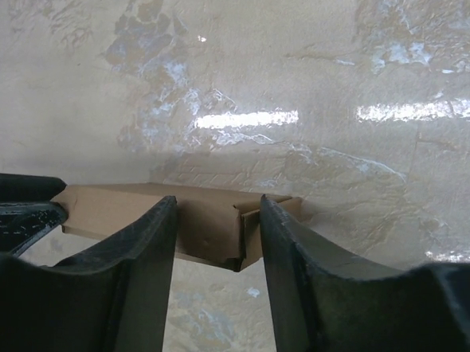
How far are the fingers' ends from the cardboard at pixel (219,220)? Measure in mm.
15 mm.
